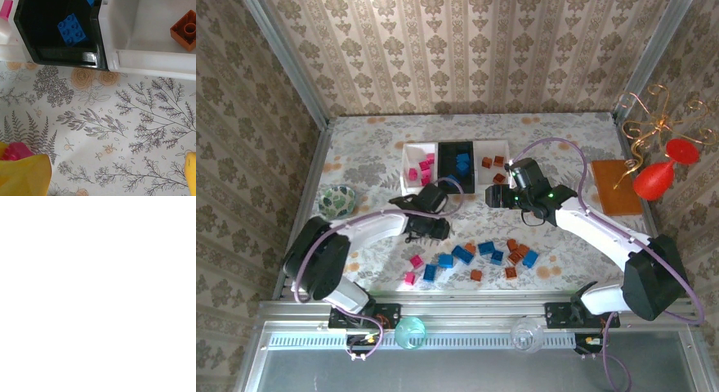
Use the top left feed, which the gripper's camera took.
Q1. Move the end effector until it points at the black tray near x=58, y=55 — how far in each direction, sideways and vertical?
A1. left: 7.6 cm; up: 1.3 cm

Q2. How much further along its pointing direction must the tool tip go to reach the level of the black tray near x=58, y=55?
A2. about 17.3 cm

